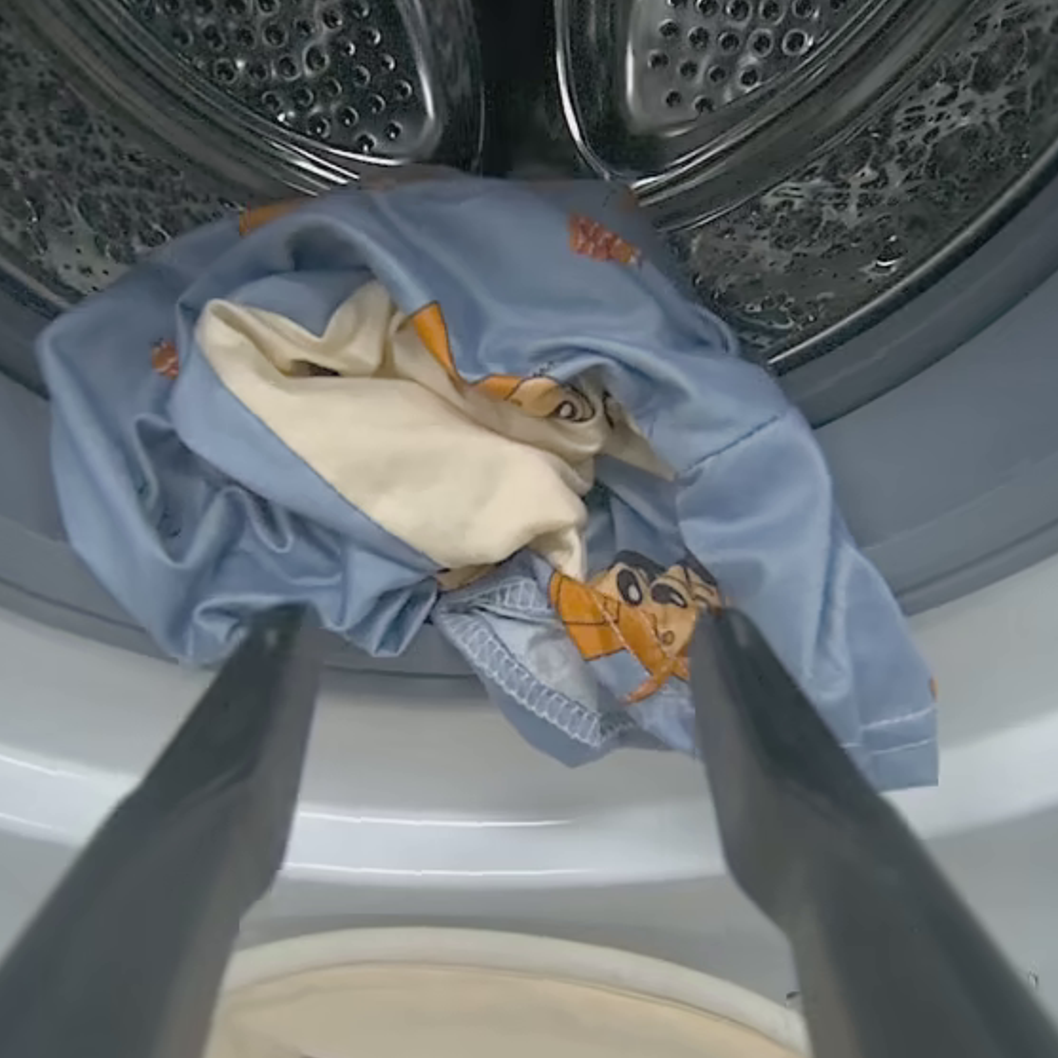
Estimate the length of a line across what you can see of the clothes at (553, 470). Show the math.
Real span ~ 16.1 cm
Endpoints: (56, 429), (828, 493)
Span in pixels = sqrt((828 - 56)**2 + (493 - 429)**2) = 775 px
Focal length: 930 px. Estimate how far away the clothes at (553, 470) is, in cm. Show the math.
Distance from the camera = focal length * real span / span in pixels = 930 * 16.1 / 775 = 19.3 cm
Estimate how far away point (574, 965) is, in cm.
29.3
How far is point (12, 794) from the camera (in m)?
0.252
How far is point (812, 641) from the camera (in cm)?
18.9
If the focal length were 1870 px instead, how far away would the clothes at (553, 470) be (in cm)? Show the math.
Distance from the camera = focal length * real span / span in pixels = 1870 * 16.1 / 775 = 38.8 cm
